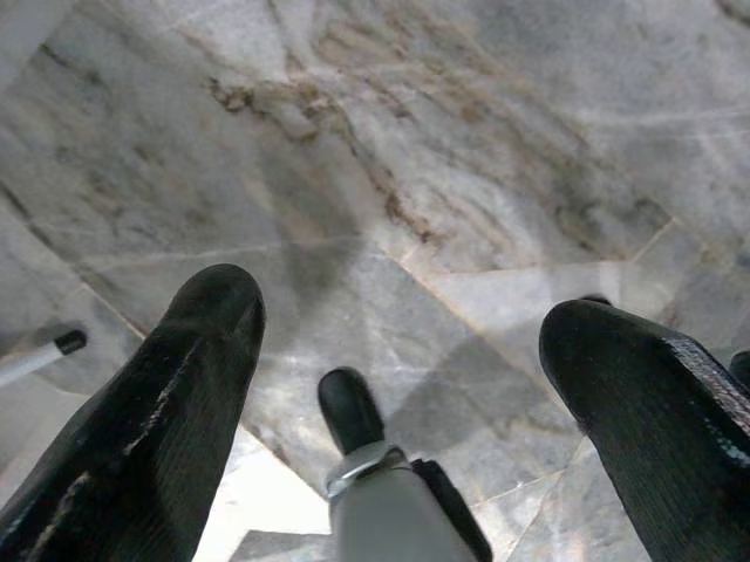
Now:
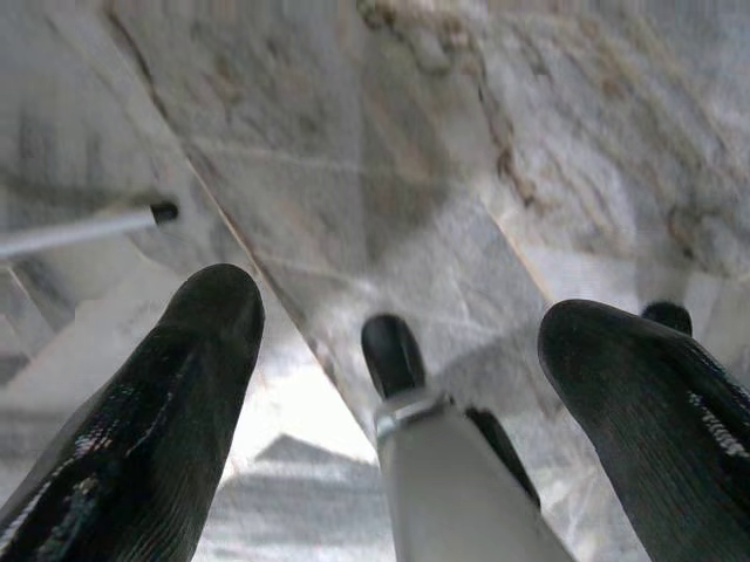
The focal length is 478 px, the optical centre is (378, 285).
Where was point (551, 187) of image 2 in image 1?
[442, 219]
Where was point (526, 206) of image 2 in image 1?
[424, 242]
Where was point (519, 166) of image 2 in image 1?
[407, 207]
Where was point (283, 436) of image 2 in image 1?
[250, 533]
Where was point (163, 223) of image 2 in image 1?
[73, 352]
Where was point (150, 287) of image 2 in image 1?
hidden
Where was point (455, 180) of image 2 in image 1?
[350, 235]
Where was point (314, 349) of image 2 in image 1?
[258, 435]
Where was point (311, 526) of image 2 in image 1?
out of view
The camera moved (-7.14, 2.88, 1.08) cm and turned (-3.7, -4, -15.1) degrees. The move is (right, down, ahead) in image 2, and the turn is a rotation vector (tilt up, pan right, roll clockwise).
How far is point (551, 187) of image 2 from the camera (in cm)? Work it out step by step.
Same point in image 1: (442, 219)
Lens distortion: small
Corrected for the turn = (442, 219) rotated by (3.7, 4, 15.1) degrees = (496, 210)
Parallax in x = 496 - 551 = -55 px
Pixels from centre = 496 - 378 = 118 px
Depth = (focal length × move right - pixels from centre × move ahead) / parallax = (478 × (-7.14) - 118 × 1.08) / (-55) = (-3412.92 - 127.44) / (-55) = -3540.36 / (-55) = 64.4 cm
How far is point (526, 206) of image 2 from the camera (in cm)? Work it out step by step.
Same point in image 1: (424, 242)
Lens distortion: small
Corrected for the turn = (424, 242) rotated by (3.7, 4, 15.1) degrees = (472, 229)
Parallax in x = 472 - 526 = -54 px
Pixels from centre = 472 - 378 = 94 px
Depth = (focal length × move right - pixels from centre × move ahead) / parallax = (478 × (-7.14) - 94 × 1.08) / (-54) = (-3412.92 - 101.52) / (-54) = -3514.44 / (-54) = 65.1 cm
